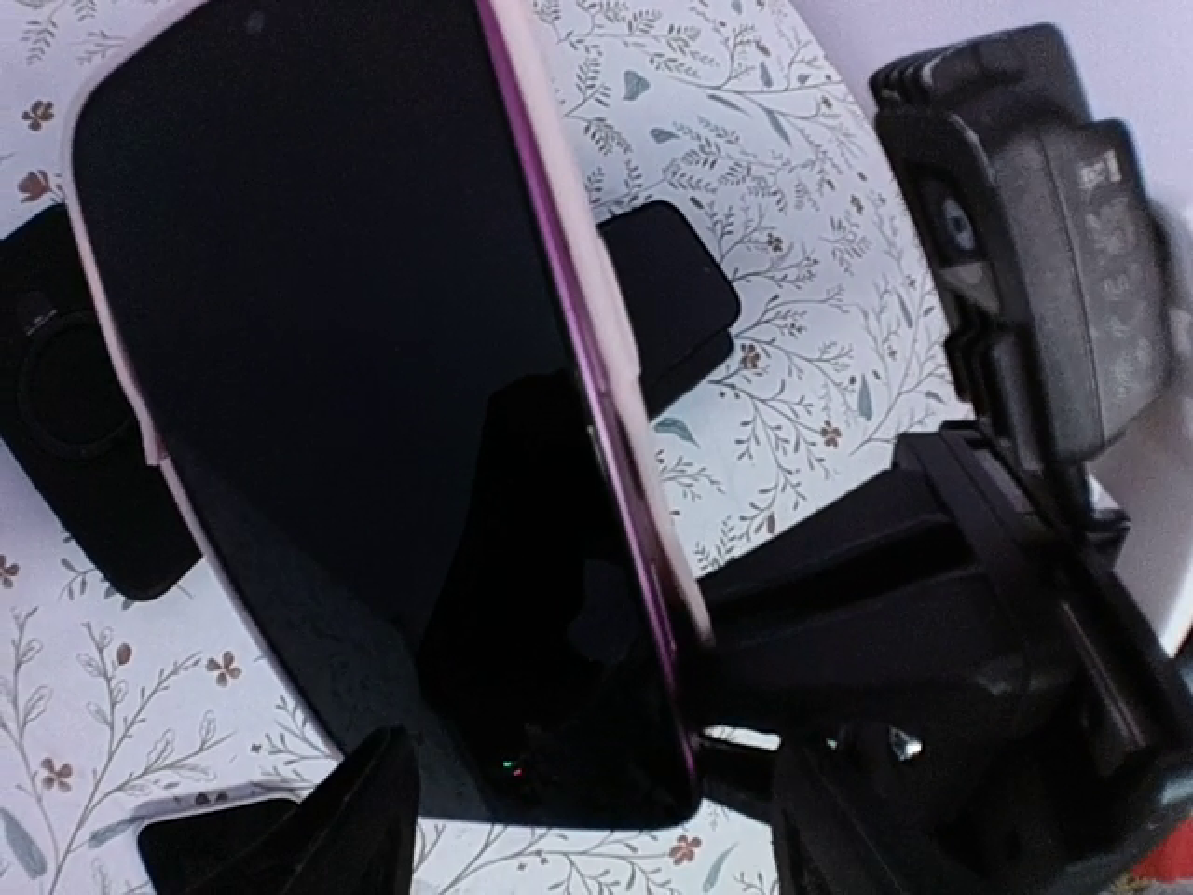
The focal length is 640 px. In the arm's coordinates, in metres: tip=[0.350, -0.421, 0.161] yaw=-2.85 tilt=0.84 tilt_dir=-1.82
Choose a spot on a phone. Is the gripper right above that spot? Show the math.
Phone: pixel (355, 280)
Spot straight below the gripper: (592, 760)
Error right in the image ≈ -0.044 m
Error up in the image ≈ 0.061 m
Image right, in the arm's axes = (cos(yaw), sin(yaw)) = (cos(-2.85), sin(-2.85)) = (-0.958, -0.287)
Image up, in the arm's axes = (-sin(yaw), cos(yaw)) = (0.287, -0.958)
Move = error right × image right + error up × image up = -0.044 × (-0.958, -0.287) + 0.061 × (0.287, -0.958) = (0.060, -0.046) m
New position = tip + move = (0.350, -0.421) + (0.060, -0.046) = (0.410, -0.467) m
Distance to move = √(0.060² + (-0.046)²) = 0.076 m
Lined up (within 0.02 m)? 0.076 ≥ 0.02, so no
